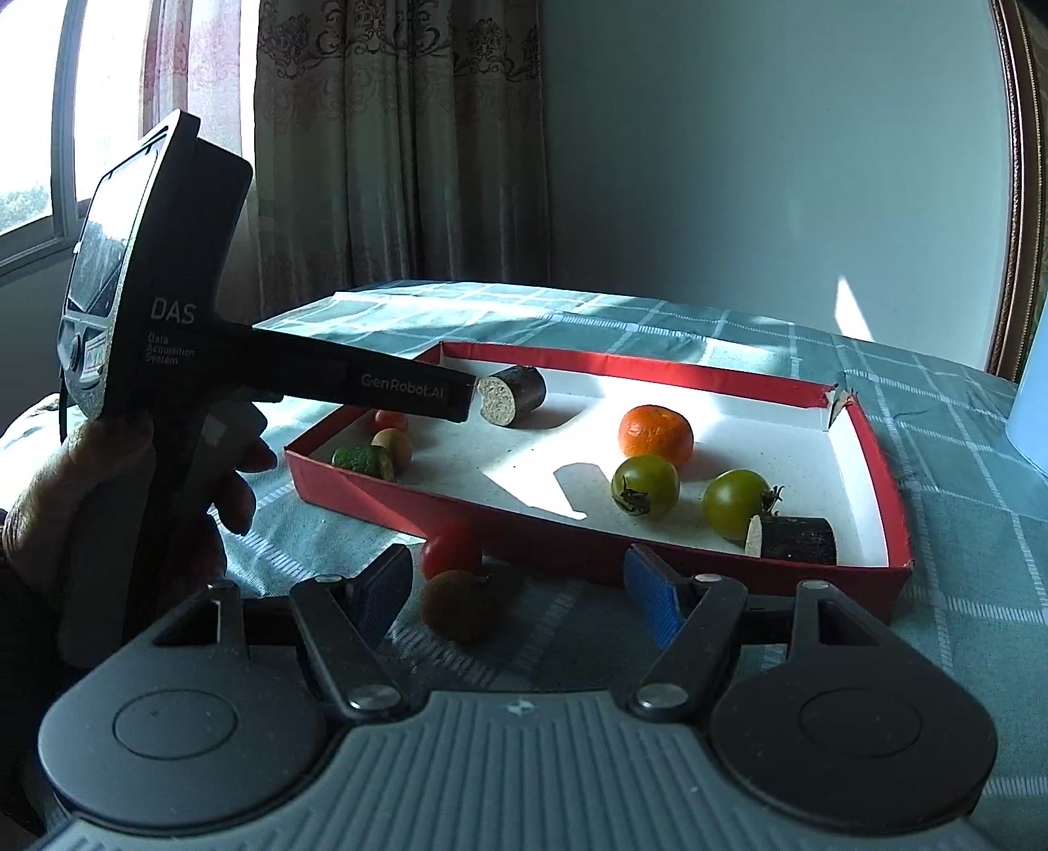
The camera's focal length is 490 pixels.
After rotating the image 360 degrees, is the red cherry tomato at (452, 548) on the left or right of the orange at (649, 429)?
Left.
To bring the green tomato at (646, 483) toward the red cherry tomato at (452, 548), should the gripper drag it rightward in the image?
No.
